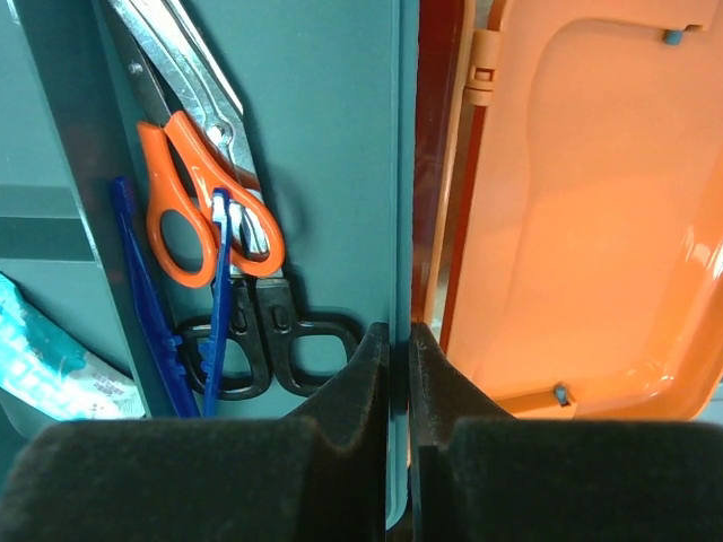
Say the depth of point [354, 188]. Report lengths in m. 0.132 metres
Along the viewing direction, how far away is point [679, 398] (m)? 0.251 metres
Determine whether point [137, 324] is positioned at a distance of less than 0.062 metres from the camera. no
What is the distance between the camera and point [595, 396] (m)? 0.254 metres
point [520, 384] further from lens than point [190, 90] yes
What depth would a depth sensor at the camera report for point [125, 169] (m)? 0.134 metres
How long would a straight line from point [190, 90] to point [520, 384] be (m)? 0.199 metres
